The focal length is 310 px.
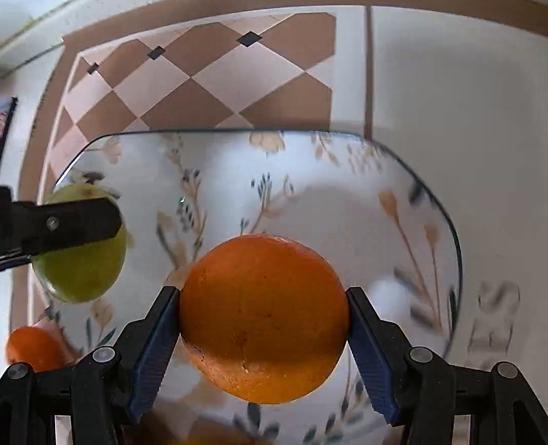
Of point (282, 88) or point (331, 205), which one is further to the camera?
point (282, 88)

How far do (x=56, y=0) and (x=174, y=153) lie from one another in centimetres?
25.7

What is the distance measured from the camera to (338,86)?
17.3 centimetres

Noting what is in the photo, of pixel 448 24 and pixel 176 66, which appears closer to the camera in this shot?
pixel 448 24

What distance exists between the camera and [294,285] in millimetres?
89

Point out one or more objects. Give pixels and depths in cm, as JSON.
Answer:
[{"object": "orange", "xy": [264, 317], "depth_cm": 8.5}]

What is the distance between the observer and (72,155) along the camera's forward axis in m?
0.235

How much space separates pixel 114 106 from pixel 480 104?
0.267 m

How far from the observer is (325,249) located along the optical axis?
0.526ft

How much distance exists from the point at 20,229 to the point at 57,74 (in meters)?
0.302

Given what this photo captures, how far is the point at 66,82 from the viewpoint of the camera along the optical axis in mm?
253

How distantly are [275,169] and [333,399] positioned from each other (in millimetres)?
127

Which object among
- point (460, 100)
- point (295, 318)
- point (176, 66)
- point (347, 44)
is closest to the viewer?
point (295, 318)

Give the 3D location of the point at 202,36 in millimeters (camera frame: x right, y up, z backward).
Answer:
(-53, 142, -206)

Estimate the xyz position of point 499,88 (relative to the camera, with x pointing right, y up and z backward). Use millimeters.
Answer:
(140, 80, -144)

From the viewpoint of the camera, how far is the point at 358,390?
0.141m

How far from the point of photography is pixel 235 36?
0.197m

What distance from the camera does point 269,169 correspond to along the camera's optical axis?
166 mm
